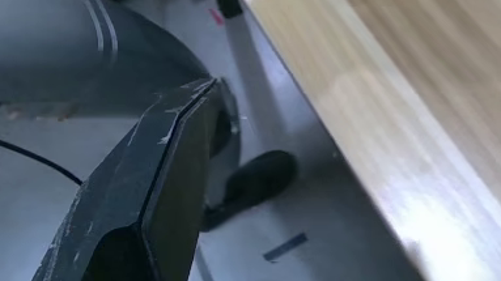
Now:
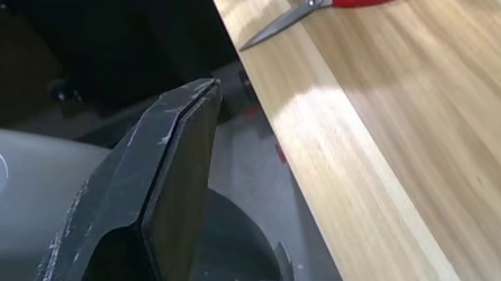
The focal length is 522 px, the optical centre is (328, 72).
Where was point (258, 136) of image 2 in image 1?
[191, 1]
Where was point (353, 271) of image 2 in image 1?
[287, 52]
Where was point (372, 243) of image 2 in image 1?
[301, 29]
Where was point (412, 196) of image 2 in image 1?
out of view
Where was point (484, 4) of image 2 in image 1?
out of view
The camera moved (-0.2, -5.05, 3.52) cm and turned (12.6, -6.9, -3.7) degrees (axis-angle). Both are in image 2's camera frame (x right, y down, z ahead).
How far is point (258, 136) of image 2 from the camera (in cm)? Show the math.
Same point in image 1: (191, 1)
Lens distortion: small
Without the rotation = (191, 1) rotated by (-12.6, 6.9, 3.7) degrees = (258, 110)
Shift in y = 110 − 136 = -26 px
Pixels from centre = 110 − 72 = 38 px
Depth = (focal length × move down − pixels from centre × move ahead) ÷ shift = (522 × (-5.05) − 38 × 3.52) ÷ (-26) = (-2636.1 − 133.76) ÷ (-26) = -2769.86 ÷ (-26) = 106.5 cm
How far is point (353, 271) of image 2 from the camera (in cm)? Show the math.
Same point in image 1: (287, 52)
Lens distortion: small
Without the rotation = (287, 52) rotated by (-12.6, 6.9, 3.7) degrees = (348, 167)
Shift in y = 167 − 271 = -104 px
Pixels from centre = 167 − 72 = 95 px
Depth = (focal length × move down − pixels from centre × move ahead) ÷ shift = (522 × (-5.05) − 95 × 3.52) ÷ (-104) = (-2636.1 − 334.4) ÷ (-104) = -2970.5 ÷ (-104) = 28.6 cm
